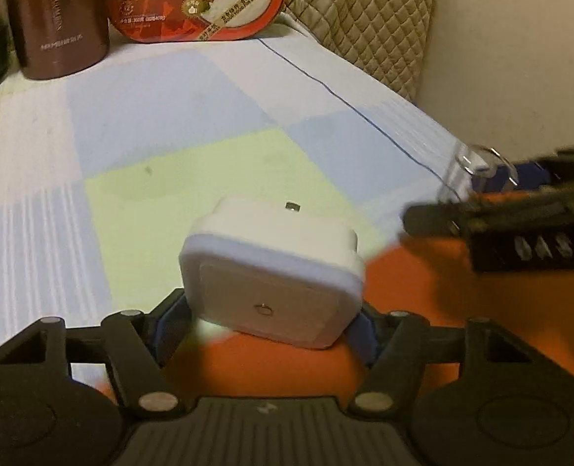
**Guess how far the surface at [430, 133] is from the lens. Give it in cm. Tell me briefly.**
From the viewpoint of this photo, the surface at [430, 133] is 29.4 centimetres away.

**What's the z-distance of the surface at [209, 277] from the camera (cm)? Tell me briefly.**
Seen from the camera, the surface at [209, 277] lies at a depth of 12.1 centimetres.

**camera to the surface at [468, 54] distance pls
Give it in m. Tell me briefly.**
From the viewpoint of this photo, the surface at [468, 54] is 0.665 metres away.

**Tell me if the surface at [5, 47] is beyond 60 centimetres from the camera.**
No.

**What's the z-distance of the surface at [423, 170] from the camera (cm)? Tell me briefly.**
The camera sees the surface at [423, 170] at a depth of 25.6 centimetres.

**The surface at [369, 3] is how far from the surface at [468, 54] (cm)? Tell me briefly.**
Between the surface at [468, 54] and the surface at [369, 3], the distance is 28.0 centimetres.

